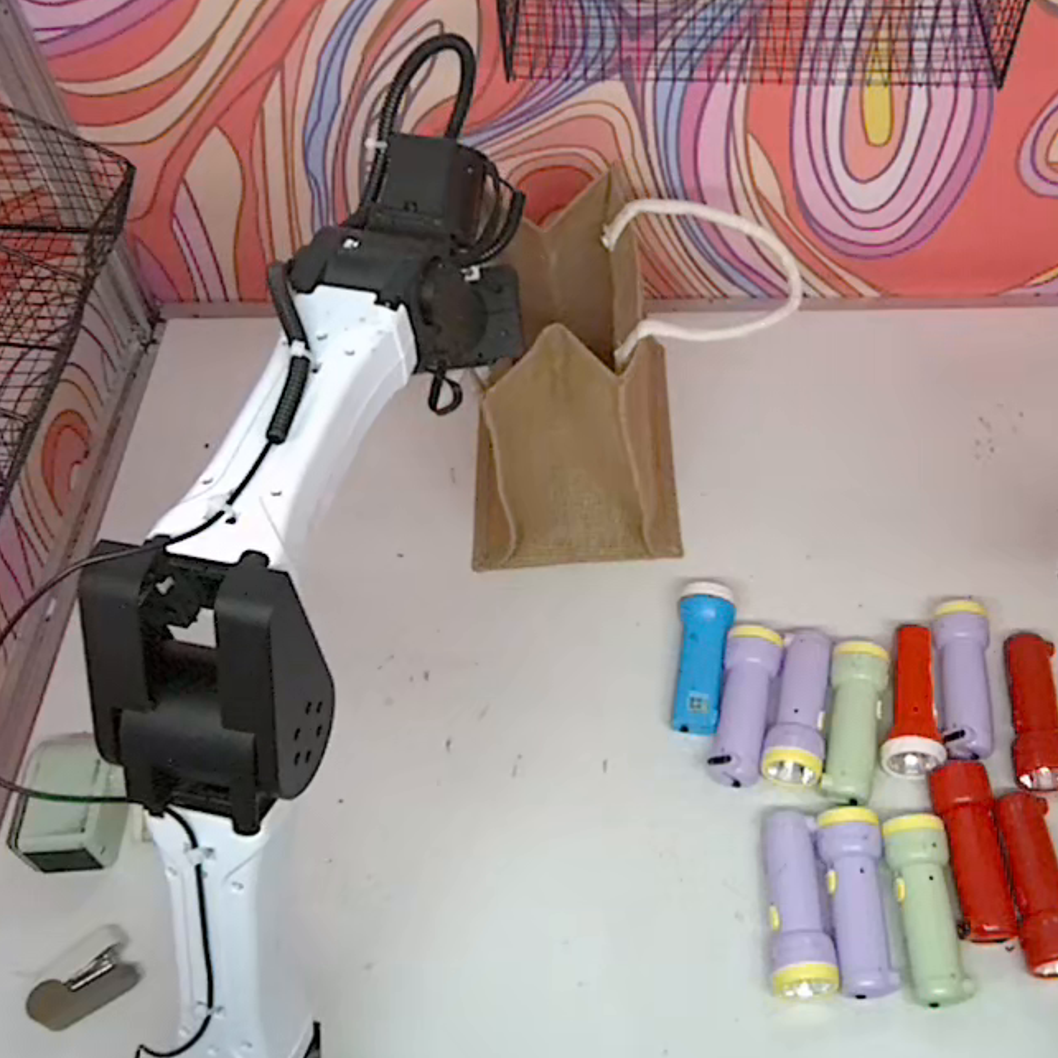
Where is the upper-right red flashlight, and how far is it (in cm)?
(1045, 763), 89.1 cm
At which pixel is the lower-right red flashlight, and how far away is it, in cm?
(1055, 936), 81.7 cm
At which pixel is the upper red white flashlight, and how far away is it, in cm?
(913, 749), 89.7 cm
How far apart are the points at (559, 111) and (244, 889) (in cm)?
73.4
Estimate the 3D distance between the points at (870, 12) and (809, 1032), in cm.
79.2
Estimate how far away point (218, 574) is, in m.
0.531
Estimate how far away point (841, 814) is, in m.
0.862
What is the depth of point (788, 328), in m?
0.931
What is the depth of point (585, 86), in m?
1.080
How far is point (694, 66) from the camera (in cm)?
107.5
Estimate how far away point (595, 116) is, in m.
1.102
